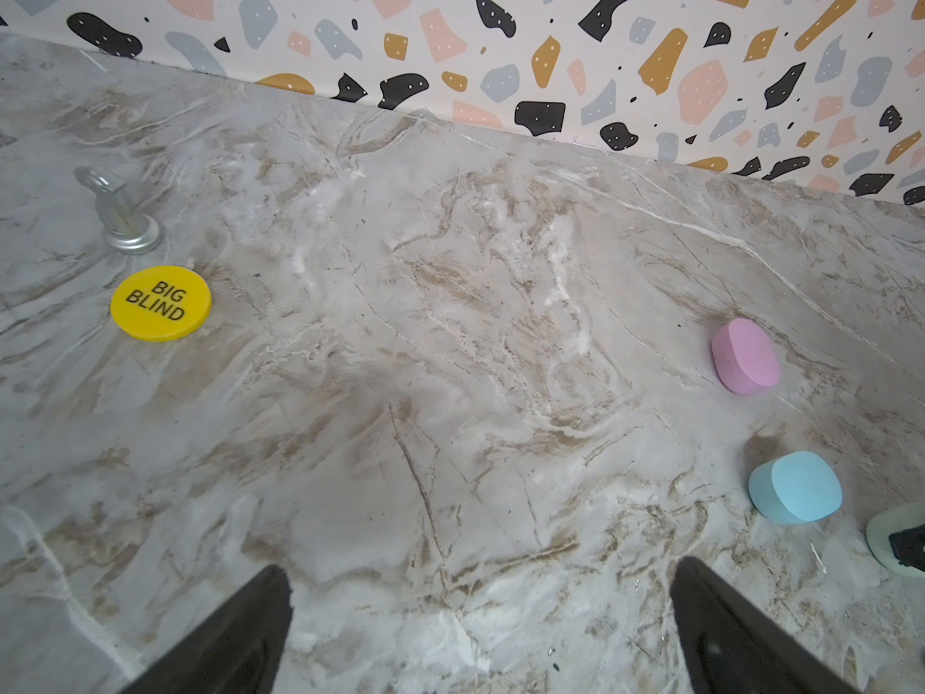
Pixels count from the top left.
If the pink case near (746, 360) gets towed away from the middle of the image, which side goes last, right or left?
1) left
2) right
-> 1
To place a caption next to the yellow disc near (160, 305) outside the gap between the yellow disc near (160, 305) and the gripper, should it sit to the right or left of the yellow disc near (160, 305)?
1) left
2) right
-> 1
